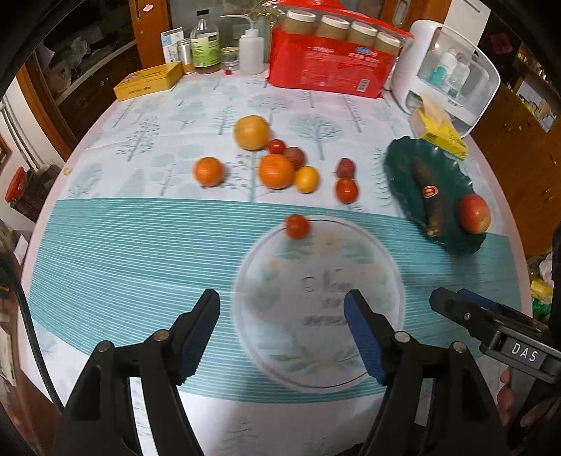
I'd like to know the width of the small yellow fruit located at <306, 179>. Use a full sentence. Measured across, the small yellow fruit located at <306, 179> comes to 31 millimetres.
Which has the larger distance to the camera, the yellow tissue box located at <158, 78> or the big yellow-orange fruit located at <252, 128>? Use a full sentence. In this photo, of the yellow tissue box located at <158, 78> and the big yellow-orange fruit located at <252, 128>, the more distant one is the yellow tissue box.
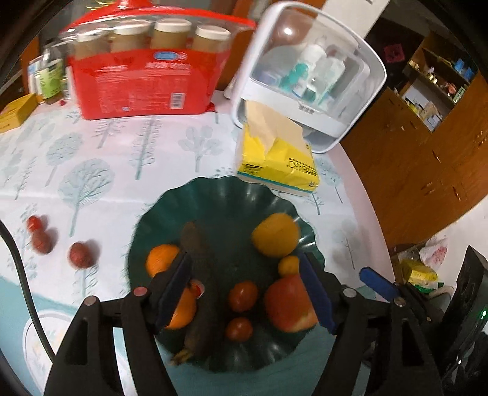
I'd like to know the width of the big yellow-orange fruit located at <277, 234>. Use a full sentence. Measured across, the big yellow-orange fruit located at <277, 234> comes to 53 millimetres.
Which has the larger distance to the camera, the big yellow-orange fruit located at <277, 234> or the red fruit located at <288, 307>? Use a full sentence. In this photo, of the big yellow-orange fruit located at <277, 234> and the red fruit located at <288, 307>, the more distant one is the big yellow-orange fruit.
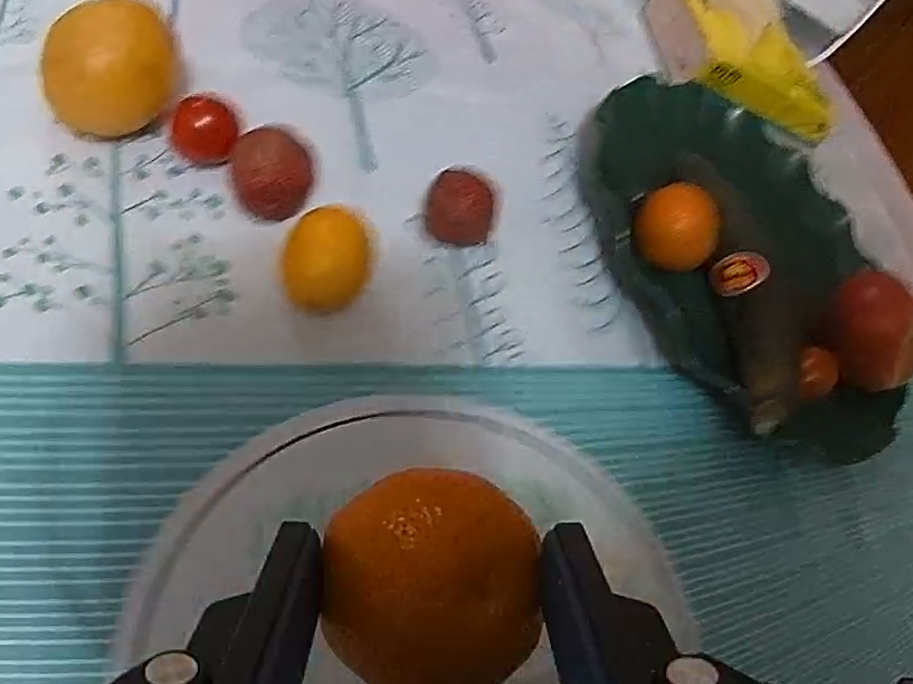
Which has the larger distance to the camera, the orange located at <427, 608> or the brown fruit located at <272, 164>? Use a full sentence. In this photo, of the orange located at <427, 608> and the brown fruit located at <272, 164>, the more distant one is the brown fruit.
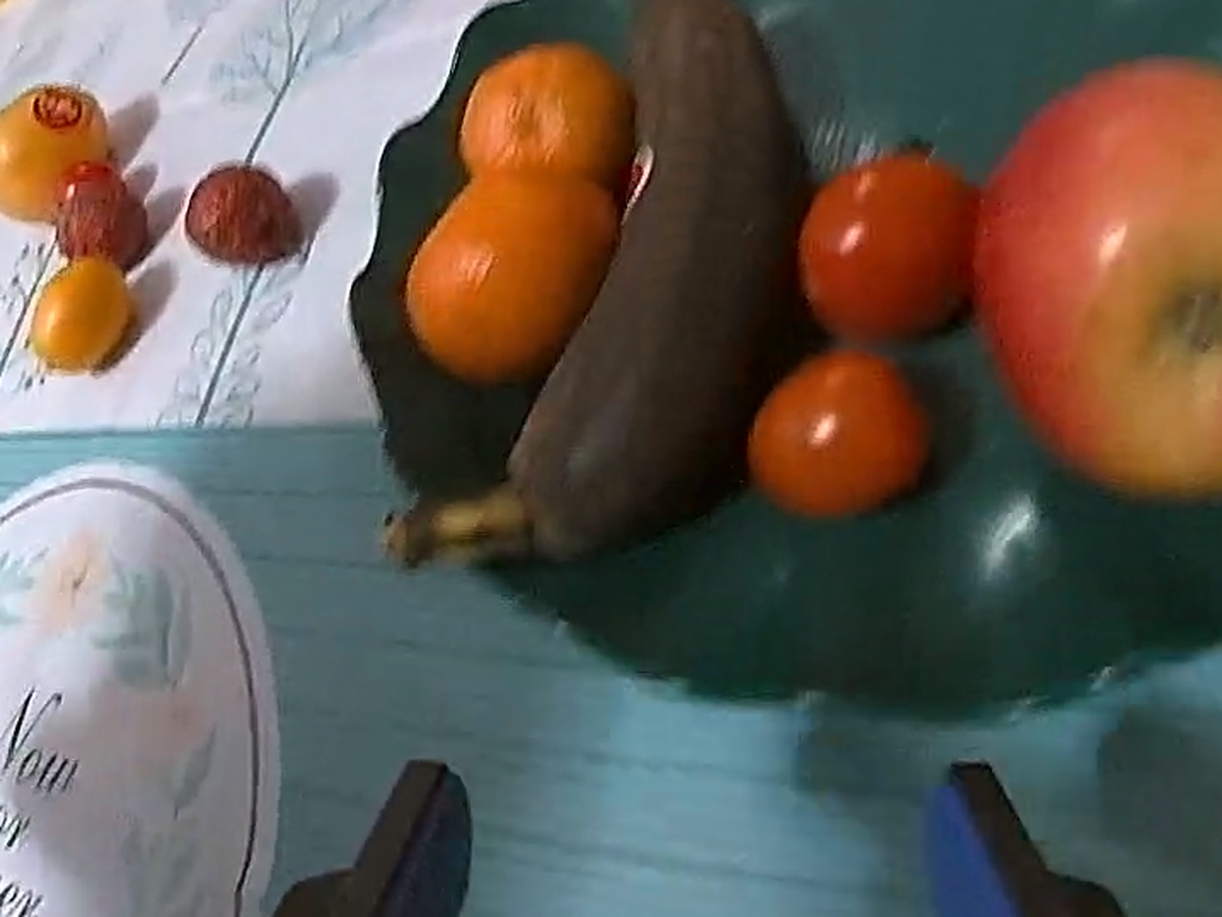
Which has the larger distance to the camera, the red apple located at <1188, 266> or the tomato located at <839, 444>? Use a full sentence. In this photo, of the red apple located at <1188, 266> and the tomato located at <839, 444>, the more distant one is the tomato.
